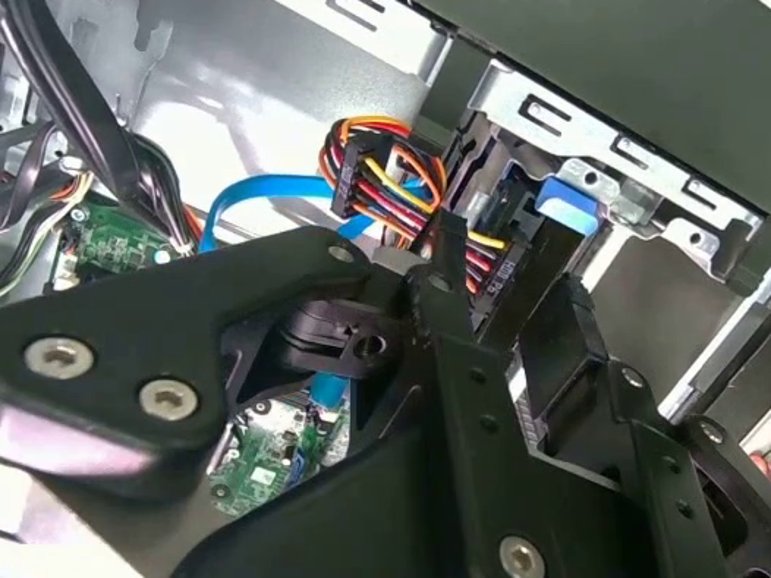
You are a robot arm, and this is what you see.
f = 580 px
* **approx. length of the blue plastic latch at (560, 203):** 1.7 centimeters
